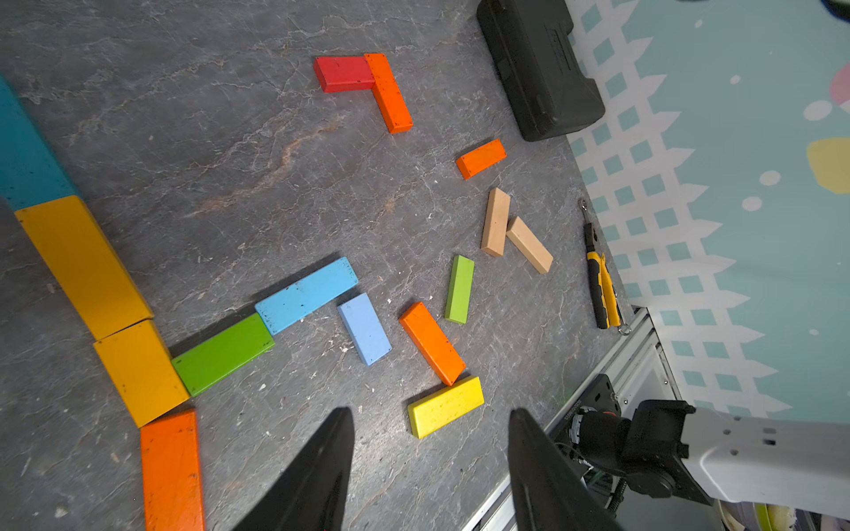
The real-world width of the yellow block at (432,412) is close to 3 centimeters.
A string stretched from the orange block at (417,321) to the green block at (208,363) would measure 18 centimeters.
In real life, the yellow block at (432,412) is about 9 centimeters long.
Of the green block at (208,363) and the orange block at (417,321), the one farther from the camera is the orange block.
